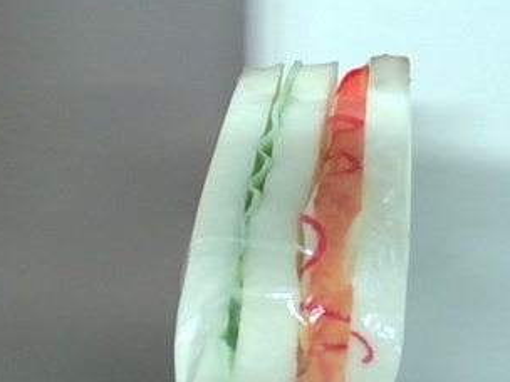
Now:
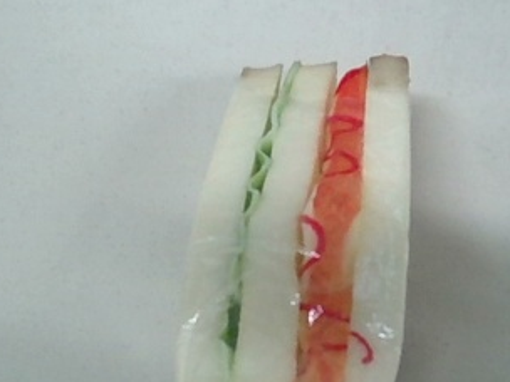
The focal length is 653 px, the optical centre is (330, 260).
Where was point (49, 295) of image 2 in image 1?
[437, 252]
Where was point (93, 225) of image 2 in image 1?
[477, 191]
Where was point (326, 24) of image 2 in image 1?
out of view
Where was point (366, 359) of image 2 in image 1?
moved
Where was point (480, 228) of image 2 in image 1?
out of view
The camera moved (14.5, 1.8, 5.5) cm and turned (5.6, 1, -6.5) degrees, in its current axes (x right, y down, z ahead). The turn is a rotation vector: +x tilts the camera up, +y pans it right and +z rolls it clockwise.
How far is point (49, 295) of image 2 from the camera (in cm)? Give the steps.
Match in image 1: (437, 252)
Lens distortion: small
Corrected for the turn = (437, 252) rotated by (-5.6, -1, 6.5) degrees = (422, 327)
Parallax in x = 422 - 49 = 373 px
Pixels from centre = 422 - 330 = 92 px
Depth = (focal length * move right - pixels from centre * move ahead) / parallax = (653 * 14.5 - 92 * 5.5) / 373 = (9468.5 - 506) / 373 = 8962.5 / 373 = 24.0 cm
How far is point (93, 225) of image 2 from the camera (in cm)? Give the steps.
Match in image 1: (477, 191)
Lens distortion: small
Corrected for the turn = (477, 191) rotated by (-5.6, -1, 6.5) degrees = (468, 271)
Parallax in x = 468 - 93 = 375 px
Pixels from centre = 468 - 330 = 138 px
Depth = (focal length * move right - pixels from centre * move ahead) / parallax = (653 * 14.5 - 138 * 5.5) / 375 = (9468.5 - 759) / 375 = 8709.5 / 375 = 23.2 cm
